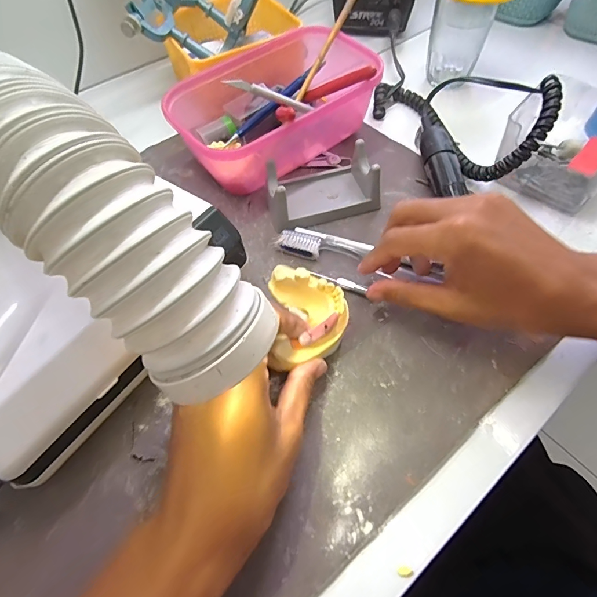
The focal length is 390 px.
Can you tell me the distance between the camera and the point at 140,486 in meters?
0.23

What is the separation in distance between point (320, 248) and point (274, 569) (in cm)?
22.2

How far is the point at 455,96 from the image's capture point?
44.3 cm

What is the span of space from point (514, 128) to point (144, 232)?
12.76 inches

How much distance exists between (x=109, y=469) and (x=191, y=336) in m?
0.15

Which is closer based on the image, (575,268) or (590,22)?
(575,268)

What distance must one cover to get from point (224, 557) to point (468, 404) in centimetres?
17.1

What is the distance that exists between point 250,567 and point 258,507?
0.05 metres

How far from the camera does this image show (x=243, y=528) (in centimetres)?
18.1

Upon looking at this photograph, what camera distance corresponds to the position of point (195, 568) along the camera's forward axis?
0.17 meters

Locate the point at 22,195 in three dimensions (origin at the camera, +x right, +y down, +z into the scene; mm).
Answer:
(-91, -34, 127)

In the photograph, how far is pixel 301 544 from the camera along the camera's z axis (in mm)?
214

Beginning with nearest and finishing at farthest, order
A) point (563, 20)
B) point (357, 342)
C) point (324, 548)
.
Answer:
point (324, 548) → point (357, 342) → point (563, 20)

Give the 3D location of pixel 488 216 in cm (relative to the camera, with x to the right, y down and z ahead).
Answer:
(10.9, -4.7, 22.0)

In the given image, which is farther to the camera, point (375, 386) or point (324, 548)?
point (375, 386)

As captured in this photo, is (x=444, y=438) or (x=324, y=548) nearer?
(x=324, y=548)

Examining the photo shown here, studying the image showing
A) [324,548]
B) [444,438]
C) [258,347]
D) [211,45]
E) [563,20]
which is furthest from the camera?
[563,20]

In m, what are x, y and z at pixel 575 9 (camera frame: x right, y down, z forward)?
(0.352, -0.367, 0.491)

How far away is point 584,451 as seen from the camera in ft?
3.06

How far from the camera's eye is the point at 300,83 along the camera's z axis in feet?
1.23

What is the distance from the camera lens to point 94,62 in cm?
50.2

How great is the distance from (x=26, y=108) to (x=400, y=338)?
24.2 centimetres

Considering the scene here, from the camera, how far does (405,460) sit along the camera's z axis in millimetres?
236
